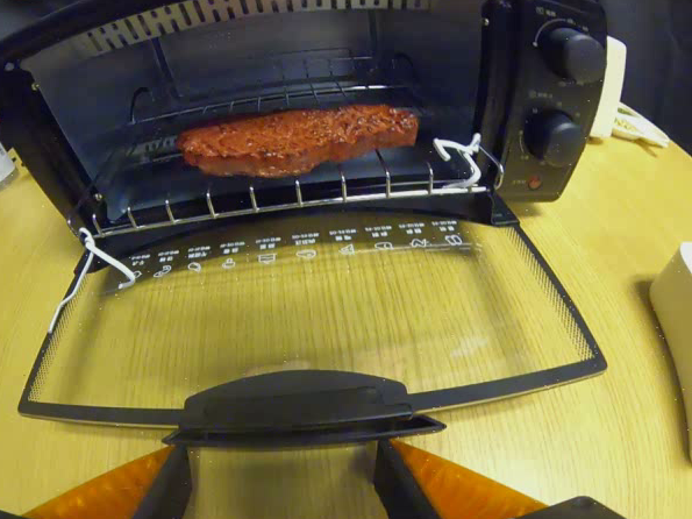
the spot at pixel x=400, y=334 depth ... 18.8 cm.
nearer the camera, the spot at pixel x=435, y=290 or the spot at pixel x=487, y=222 ... The spot at pixel x=435, y=290.
the spot at pixel x=332, y=278 depth (from camera) ... 21.5 cm.
closest to lens, the spot at pixel x=37, y=339 or the spot at pixel x=98, y=498 ... The spot at pixel x=98, y=498.
camera depth of the spot at pixel x=394, y=244 ... 23.3 cm.
